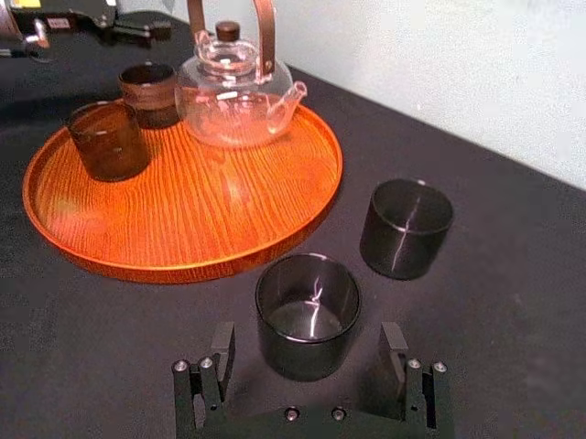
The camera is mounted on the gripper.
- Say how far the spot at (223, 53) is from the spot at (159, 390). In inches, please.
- 13.1 in
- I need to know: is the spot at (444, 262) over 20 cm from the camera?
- yes
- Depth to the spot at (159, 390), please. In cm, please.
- 23.1 cm
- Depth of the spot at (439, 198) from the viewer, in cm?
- 29.7 cm
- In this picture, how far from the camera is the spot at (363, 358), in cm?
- 25.1 cm
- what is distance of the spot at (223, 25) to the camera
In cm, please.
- 38.0 cm
